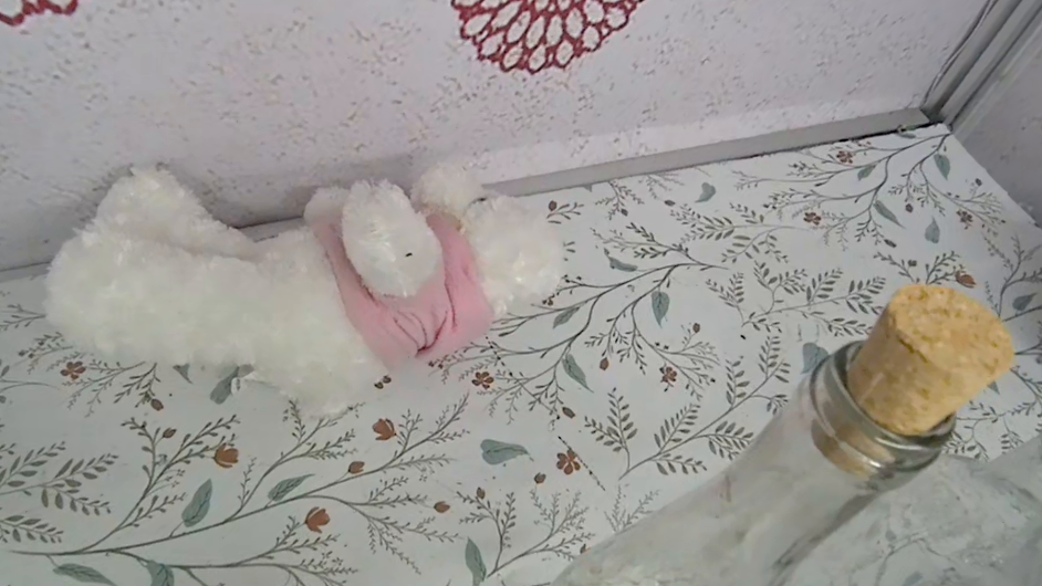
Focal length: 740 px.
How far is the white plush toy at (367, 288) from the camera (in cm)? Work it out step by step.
True size ≈ 29.1 cm
Opposite edges: (45, 292), (555, 287)
Size in the image = √((555 - 45)² + (292 - 287)²) = 510 px
Distance = focal length · true size / size in the image = 740 · 29.1 / 510 = 42.2 cm
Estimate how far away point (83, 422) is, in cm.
48.5
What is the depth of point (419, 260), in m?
0.397
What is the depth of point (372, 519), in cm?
46.3
